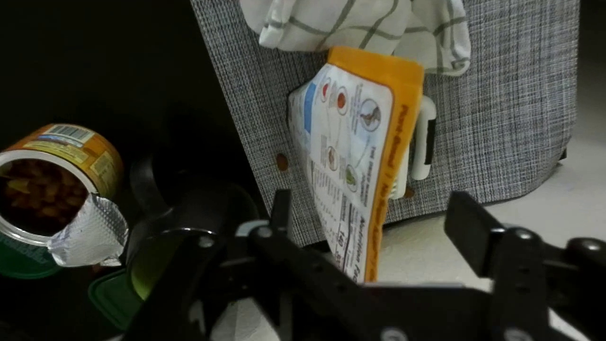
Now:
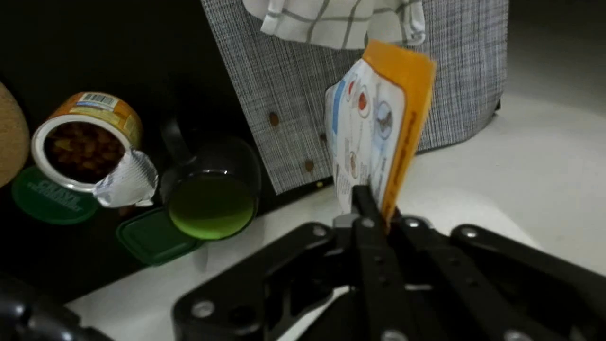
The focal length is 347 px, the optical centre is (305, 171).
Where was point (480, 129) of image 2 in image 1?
[541, 182]
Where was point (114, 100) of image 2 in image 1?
[89, 134]
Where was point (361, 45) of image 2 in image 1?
hidden
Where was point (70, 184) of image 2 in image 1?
[19, 235]
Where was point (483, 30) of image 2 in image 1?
[546, 60]
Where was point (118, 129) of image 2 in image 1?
[80, 169]
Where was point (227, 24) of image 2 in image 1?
[227, 47]
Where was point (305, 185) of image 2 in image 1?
[319, 243]
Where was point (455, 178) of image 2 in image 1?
hidden
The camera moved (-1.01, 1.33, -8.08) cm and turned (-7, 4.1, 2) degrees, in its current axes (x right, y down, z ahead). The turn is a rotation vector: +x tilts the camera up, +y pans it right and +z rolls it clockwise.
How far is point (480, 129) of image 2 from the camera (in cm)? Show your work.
Match in image 1: (541, 182)
Lens distortion: small
With the camera's turn undone = (541, 182) rotated by (7, -4.1, -2) degrees = (507, 132)
Disparity in x = 507 - 480 = 27 px
Pixels from centre = 507 - 305 = 202 px
Depth = (focal length × move right - pixels from centre × move ahead) / disparity = (347 × (-1.01) - 202 × (-8.08)) / 27 = (-350.47 - (-1632.16)) / 27 = 1281.69 / 27 = 47.5 cm
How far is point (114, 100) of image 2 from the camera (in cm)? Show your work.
Match in image 1: (89, 134)
Lens distortion: small
With the camera's turn undone = (89, 134) rotated by (7, -4.1, -2) degrees = (46, 96)
Disparity in x = 46 - 114 = -68 px
Pixels from centre = 46 - 305 = -259 px
Depth = (focal length × move right - pixels from centre × move ahead) / disparity = (347 × (-1.01) - (-259) × (-8.08)) / (-68) = (-350.47 - 2092.72) / (-68) = -2443.19 / (-68) = 35.9 cm
